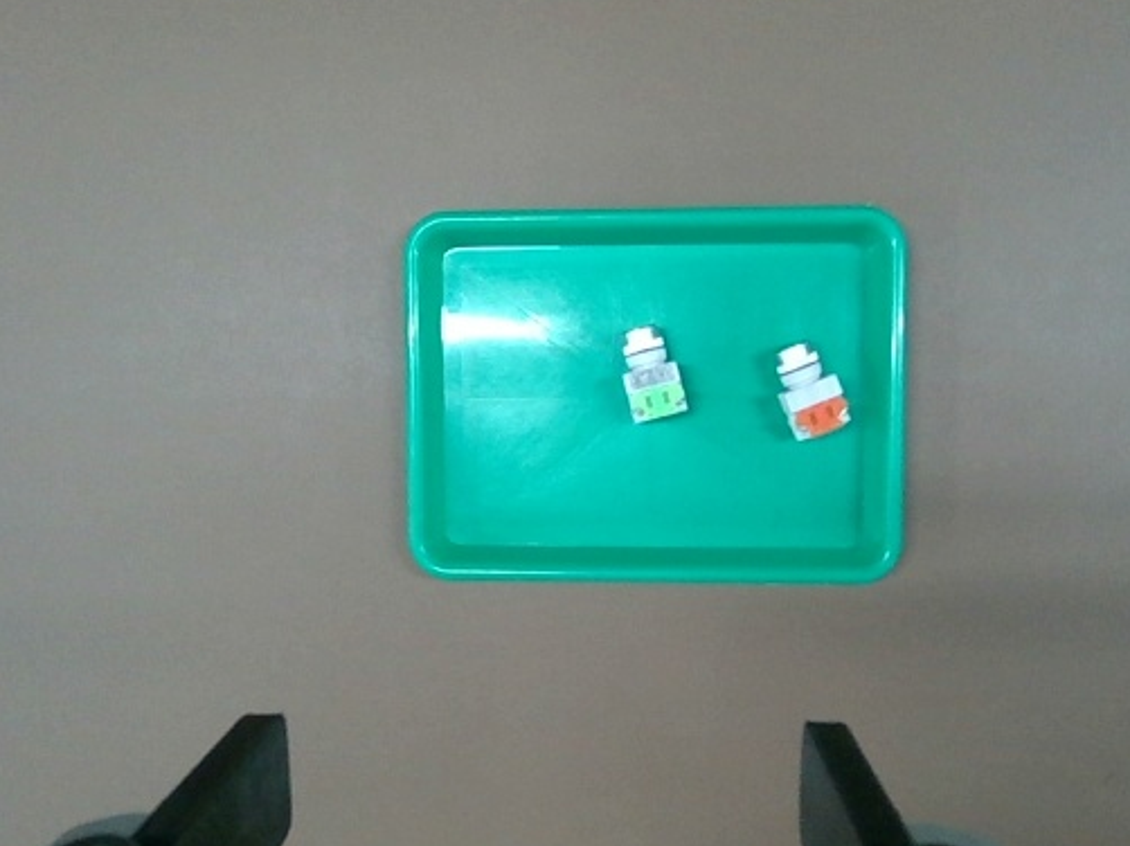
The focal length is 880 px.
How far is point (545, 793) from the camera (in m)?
0.63
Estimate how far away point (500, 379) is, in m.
0.62
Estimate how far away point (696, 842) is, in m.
0.63
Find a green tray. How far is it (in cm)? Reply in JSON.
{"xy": [548, 500], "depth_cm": 62.2}
